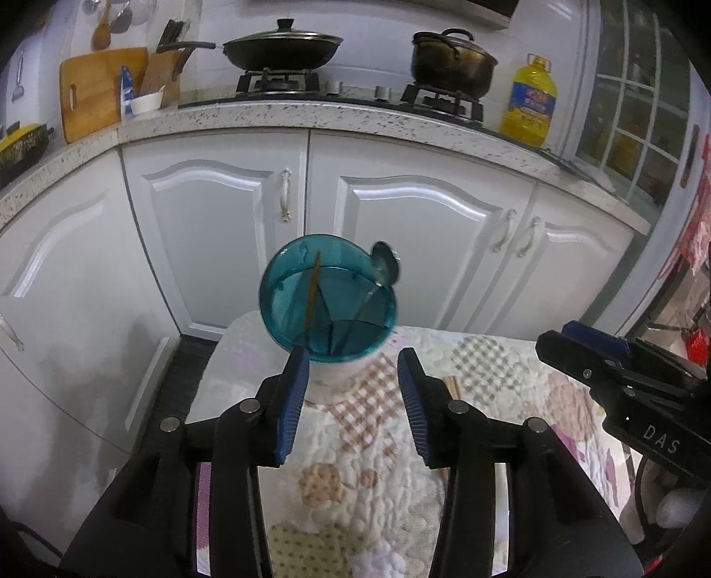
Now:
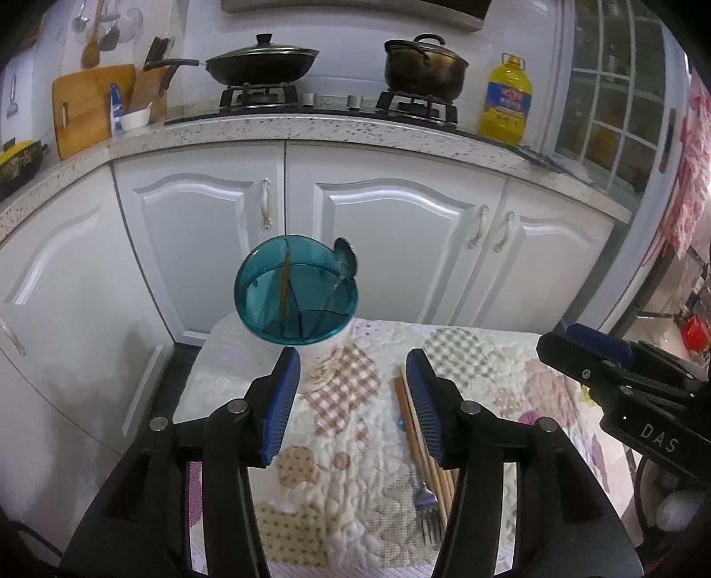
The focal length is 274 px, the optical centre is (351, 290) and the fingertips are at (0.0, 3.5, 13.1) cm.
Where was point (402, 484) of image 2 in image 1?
[429, 501]
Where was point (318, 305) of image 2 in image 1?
[351, 314]
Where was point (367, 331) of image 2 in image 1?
[394, 338]
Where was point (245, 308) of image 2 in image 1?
[270, 314]
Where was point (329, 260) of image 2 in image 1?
[364, 265]
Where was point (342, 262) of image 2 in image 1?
[382, 270]
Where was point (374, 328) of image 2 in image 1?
[401, 335]
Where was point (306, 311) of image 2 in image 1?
[339, 321]
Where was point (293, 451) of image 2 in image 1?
[317, 468]
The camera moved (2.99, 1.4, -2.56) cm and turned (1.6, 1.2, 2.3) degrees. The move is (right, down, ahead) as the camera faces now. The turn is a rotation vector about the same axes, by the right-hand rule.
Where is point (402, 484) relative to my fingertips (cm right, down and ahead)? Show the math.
Same point in image 1: (429, 501)
Lens distortion: too large to triangulate
Depth by eye ≈ 22.9 cm
Right of the camera ≈ 5.3 cm
Down from the camera ≈ 20.1 cm
From the fingertips = (right, down, depth) - fingertips = (5.3, 20.1, 22.9) - (0.0, 3.5, 13.1) = (5.3, 16.6, 9.8) cm
Is that point where the fingertips would close? no
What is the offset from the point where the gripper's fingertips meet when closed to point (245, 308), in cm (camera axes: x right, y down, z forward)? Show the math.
Same point in image 1: (270, 314)
Lens distortion: too large to triangulate
Depth by eye ≈ 24.5 cm
Right of the camera ≈ -10.0 cm
Down from the camera ≈ 1.7 cm
From the fingertips = (right, down, depth) - fingertips = (-10.0, 1.7, 24.5) - (0.0, 3.5, 13.1) = (-10.0, -1.8, 11.4) cm
Is that point where the fingertips would close? no
